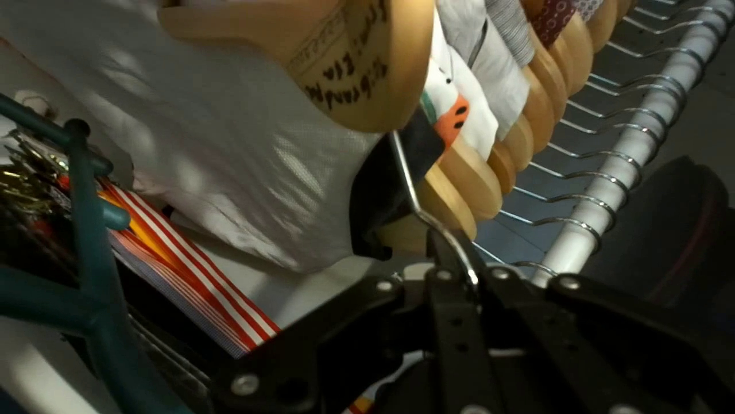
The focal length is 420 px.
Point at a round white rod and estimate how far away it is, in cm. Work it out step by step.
Location: (610, 187)
Edge pixels: (621, 134), (654, 154)
Apparent size = √((654 − 621)² + (154 − 134)²) = 39 px
Actual size ≈ 2.5 cm
Depth = focal length × actual size / apparent size = 420 × 2.5 / 39 = 26.9 cm
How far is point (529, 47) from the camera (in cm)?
25.3
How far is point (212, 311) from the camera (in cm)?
40.1
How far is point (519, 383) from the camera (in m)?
0.087
